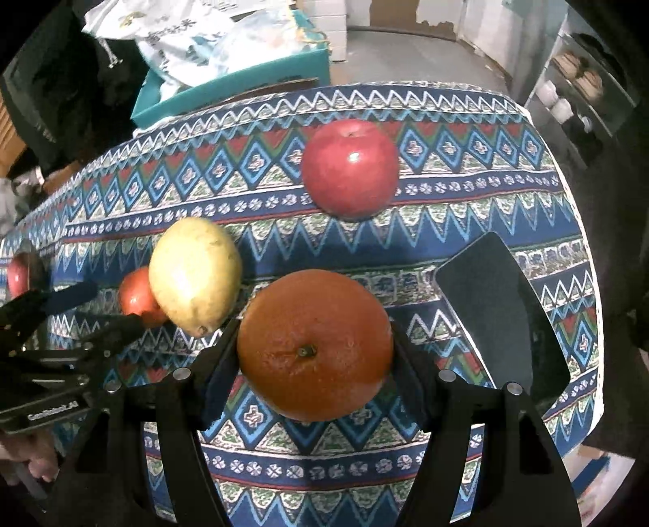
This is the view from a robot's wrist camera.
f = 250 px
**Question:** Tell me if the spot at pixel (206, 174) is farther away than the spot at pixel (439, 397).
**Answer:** yes

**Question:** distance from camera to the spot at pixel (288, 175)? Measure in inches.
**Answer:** 8.1

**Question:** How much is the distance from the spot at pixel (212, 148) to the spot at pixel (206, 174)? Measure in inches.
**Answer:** 1.1

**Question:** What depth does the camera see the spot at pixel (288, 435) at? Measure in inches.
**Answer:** 5.5

